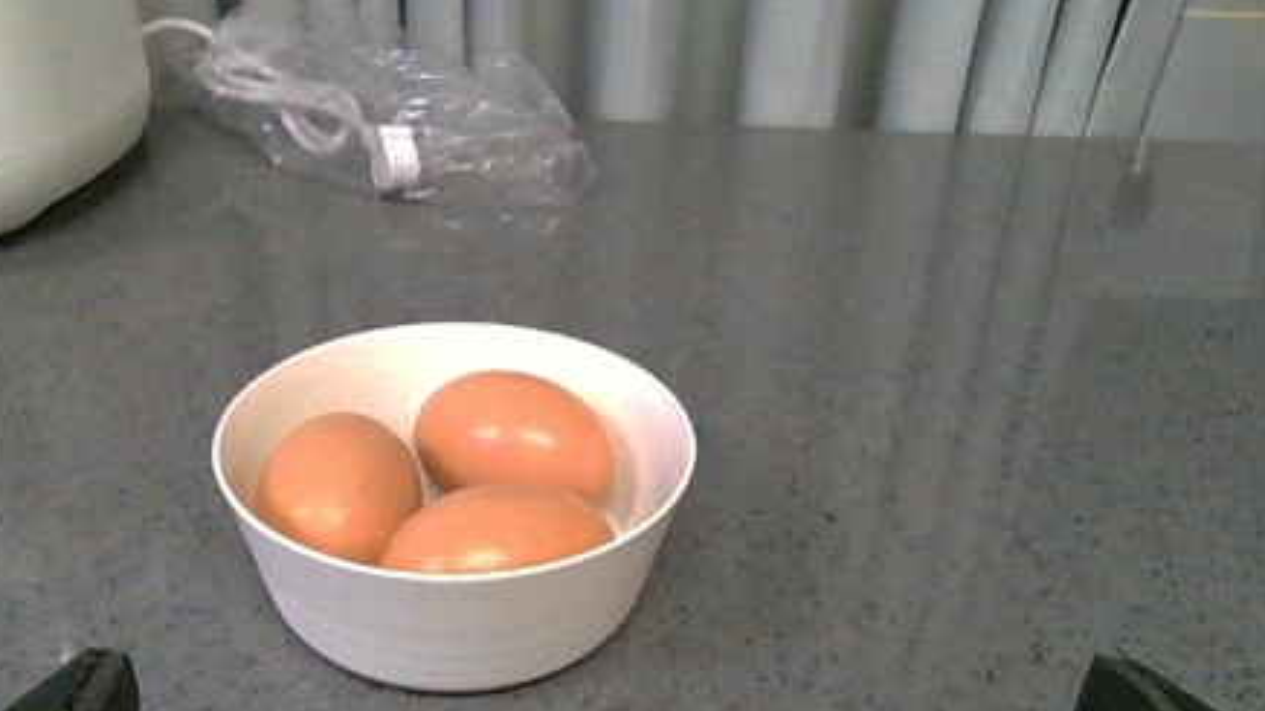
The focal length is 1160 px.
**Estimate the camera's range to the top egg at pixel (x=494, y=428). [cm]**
roughly 30.4 cm

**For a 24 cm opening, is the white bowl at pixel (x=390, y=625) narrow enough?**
yes

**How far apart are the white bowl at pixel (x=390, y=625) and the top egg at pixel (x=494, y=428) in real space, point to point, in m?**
roughly 0.073 m

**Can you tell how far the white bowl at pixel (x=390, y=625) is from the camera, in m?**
roughly 0.250 m

